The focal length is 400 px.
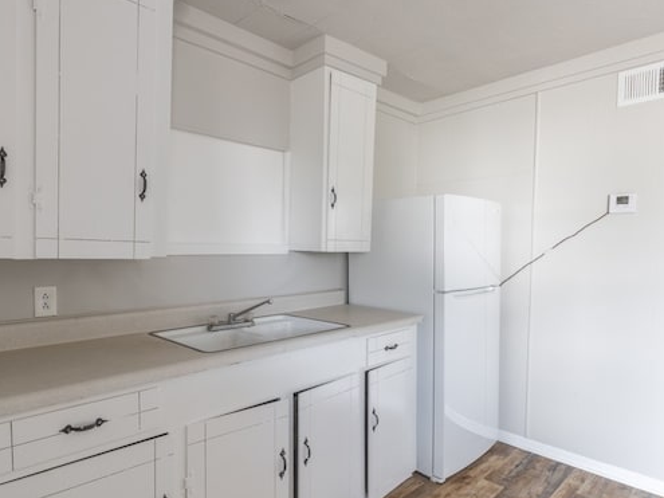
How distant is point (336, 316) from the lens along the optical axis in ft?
7.62

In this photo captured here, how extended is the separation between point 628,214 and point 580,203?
240mm

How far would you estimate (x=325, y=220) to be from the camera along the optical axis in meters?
2.24

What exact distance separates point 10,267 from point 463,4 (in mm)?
2236

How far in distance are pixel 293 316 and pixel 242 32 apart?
1573mm

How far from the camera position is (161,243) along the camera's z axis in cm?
157

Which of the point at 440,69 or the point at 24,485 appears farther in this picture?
the point at 440,69

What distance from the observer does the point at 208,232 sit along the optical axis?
2.03 metres

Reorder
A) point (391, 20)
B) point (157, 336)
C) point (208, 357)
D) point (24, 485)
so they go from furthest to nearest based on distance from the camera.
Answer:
point (391, 20) → point (157, 336) → point (208, 357) → point (24, 485)

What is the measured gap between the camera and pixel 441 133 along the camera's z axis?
3179 millimetres

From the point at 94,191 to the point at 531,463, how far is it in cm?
282

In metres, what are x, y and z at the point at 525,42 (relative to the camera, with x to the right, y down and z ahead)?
(1.06, -1.15, 2.32)

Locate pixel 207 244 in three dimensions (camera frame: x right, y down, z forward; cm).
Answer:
(-64, -2, 201)

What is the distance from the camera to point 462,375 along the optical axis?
2.42 meters

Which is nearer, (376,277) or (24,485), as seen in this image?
(24,485)

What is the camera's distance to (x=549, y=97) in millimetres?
2678

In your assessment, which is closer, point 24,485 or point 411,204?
point 24,485

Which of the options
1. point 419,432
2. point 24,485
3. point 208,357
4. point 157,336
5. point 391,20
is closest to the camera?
point 24,485

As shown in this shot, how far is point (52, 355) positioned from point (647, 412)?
2.91 meters

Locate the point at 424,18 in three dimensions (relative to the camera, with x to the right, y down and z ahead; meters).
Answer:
(0.45, -1.15, 2.02)

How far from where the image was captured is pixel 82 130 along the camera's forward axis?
51.6 inches

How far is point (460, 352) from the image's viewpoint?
7.90ft

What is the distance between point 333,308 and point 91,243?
5.14ft
